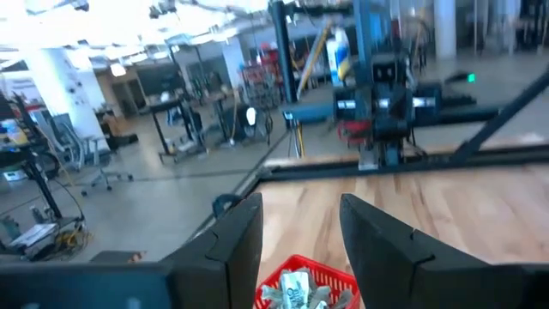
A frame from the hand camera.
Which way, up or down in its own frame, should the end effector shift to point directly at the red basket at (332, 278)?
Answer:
down
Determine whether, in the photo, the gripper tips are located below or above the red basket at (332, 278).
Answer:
above
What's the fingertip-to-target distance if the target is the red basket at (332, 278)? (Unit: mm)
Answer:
approximately 285 millimeters
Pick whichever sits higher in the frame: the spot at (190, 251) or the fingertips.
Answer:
the fingertips
